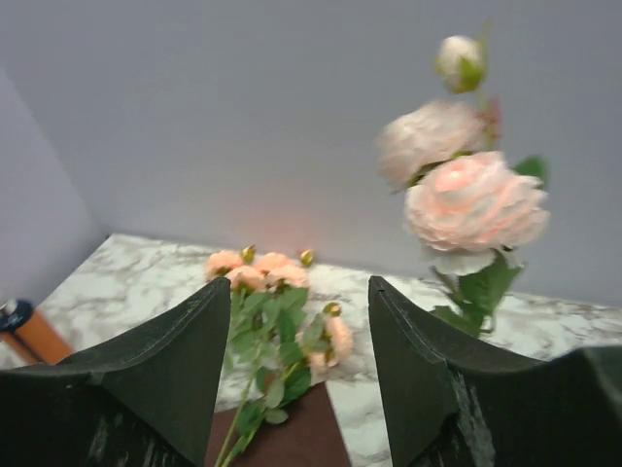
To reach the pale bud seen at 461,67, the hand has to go right.
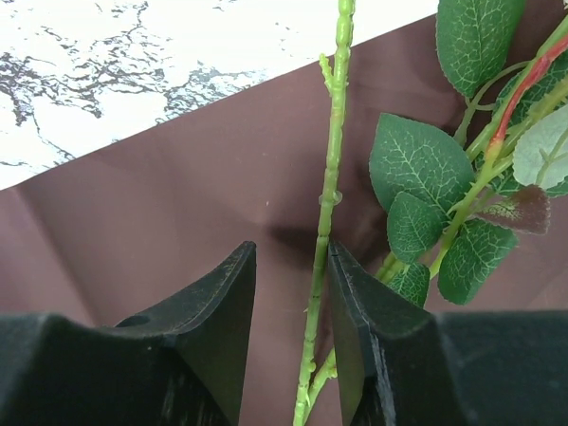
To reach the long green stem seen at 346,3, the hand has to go right.
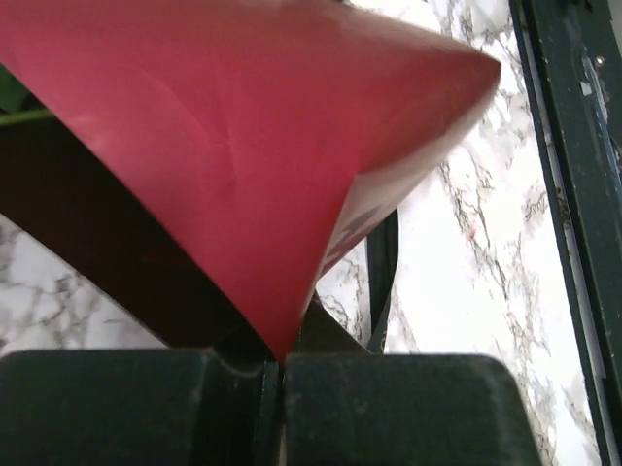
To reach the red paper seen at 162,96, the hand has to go left.
